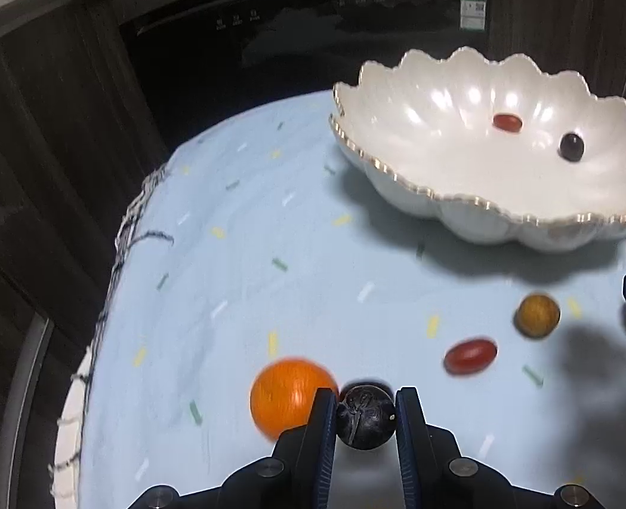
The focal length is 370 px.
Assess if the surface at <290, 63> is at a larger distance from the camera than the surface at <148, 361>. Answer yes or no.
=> Yes
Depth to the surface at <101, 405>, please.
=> 200 mm
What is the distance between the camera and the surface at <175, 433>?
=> 185 mm
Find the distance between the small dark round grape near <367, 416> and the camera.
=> 105 mm
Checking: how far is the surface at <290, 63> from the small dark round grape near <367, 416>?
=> 572 mm
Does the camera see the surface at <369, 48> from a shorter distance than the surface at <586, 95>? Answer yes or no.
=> No
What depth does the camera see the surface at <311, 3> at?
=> 466 mm
